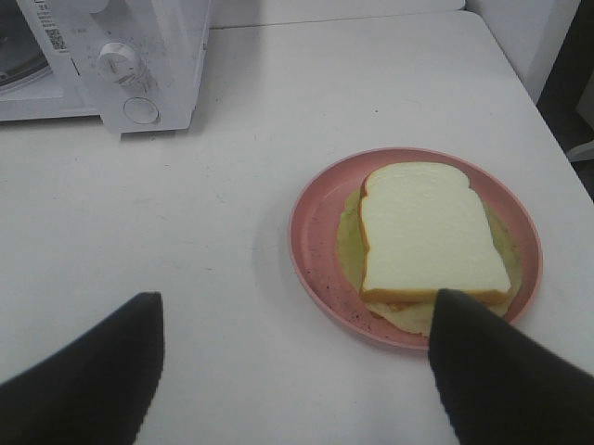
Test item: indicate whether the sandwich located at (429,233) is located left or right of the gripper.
right

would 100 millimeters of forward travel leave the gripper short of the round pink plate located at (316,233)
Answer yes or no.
Yes

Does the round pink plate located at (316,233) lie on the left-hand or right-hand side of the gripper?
right

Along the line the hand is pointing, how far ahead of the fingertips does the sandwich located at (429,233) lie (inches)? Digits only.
9.2

